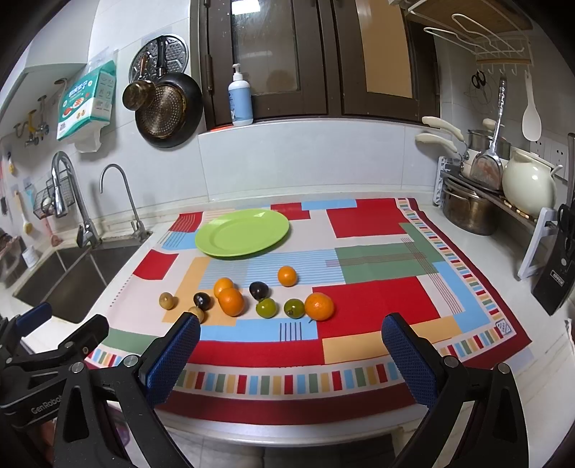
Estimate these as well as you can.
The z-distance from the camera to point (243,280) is 0.373m.
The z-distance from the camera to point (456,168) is 0.498m.
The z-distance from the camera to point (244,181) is 0.599m.
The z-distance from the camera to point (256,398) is 0.198m.
